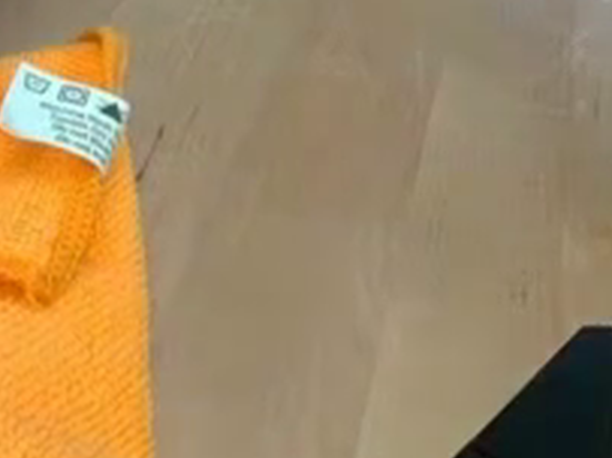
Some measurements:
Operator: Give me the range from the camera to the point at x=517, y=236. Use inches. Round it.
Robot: About 11 in
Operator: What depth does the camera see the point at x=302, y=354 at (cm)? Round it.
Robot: About 24 cm
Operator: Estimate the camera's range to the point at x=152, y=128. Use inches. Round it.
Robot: About 11 in
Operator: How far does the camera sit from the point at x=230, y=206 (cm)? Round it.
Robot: About 26 cm
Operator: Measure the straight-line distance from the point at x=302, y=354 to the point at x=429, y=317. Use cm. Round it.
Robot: About 4 cm
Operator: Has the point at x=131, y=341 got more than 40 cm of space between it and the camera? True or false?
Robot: False
